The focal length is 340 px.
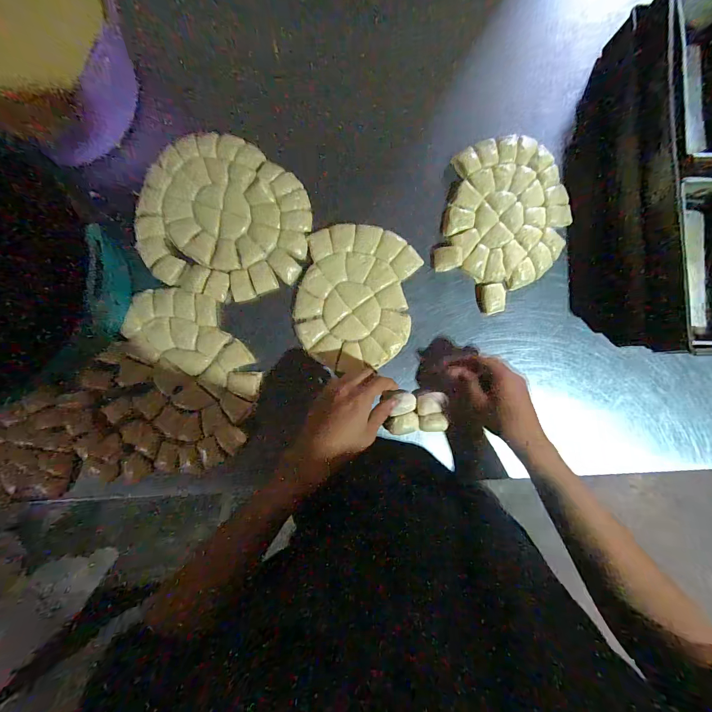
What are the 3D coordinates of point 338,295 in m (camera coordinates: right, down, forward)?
(-0.026, -0.088, 0.501)

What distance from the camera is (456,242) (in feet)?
1.65

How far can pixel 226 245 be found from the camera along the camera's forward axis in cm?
50.1

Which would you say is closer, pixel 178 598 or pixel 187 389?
pixel 178 598

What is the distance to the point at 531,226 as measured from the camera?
497 mm

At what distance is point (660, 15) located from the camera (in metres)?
0.42

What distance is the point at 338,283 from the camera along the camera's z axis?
50.1 centimetres

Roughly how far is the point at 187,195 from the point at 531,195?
49.8 centimetres

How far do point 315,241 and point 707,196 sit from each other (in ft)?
1.69

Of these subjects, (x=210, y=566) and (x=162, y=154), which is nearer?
(x=210, y=566)

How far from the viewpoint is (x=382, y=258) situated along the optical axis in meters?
0.50

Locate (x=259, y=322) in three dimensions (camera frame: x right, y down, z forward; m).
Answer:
(-0.143, -0.049, 0.509)

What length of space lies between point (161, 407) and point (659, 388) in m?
0.75

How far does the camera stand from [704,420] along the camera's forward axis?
0.54 metres

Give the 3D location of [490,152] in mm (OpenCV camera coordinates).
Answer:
(195, -294, 497)

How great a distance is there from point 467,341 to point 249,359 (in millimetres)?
326

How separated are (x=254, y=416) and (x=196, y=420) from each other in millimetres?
84

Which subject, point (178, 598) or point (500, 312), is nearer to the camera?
point (178, 598)

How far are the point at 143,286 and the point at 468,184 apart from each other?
49.0cm

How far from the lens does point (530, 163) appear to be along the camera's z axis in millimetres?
502

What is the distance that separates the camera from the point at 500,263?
499 millimetres
